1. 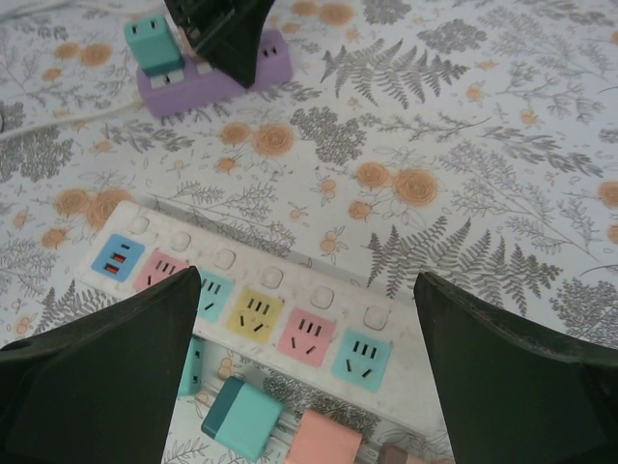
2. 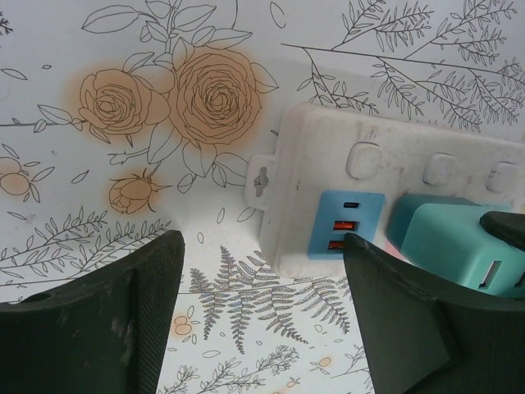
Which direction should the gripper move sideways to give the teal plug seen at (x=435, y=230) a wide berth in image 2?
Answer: left
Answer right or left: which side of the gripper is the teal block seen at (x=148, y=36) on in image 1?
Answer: left
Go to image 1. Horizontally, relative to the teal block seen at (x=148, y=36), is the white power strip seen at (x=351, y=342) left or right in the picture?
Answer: right
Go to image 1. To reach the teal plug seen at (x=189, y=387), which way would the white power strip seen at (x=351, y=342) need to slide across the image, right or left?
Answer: left
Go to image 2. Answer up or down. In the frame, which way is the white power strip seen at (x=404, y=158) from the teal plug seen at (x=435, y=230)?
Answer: up
